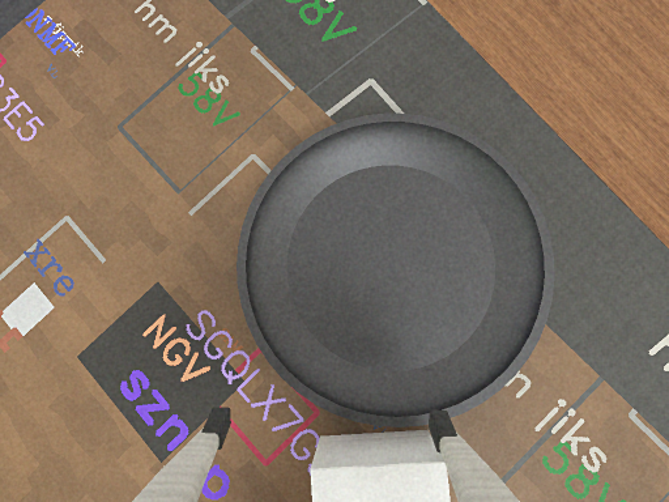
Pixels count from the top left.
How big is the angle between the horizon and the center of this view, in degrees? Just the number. 81
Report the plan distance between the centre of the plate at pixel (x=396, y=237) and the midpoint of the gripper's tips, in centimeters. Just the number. 7
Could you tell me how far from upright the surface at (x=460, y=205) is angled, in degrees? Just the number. 90
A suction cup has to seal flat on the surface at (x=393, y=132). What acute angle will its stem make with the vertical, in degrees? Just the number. 43
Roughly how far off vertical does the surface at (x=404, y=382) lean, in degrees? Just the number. 63
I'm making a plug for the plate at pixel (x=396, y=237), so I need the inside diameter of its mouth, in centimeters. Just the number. 15
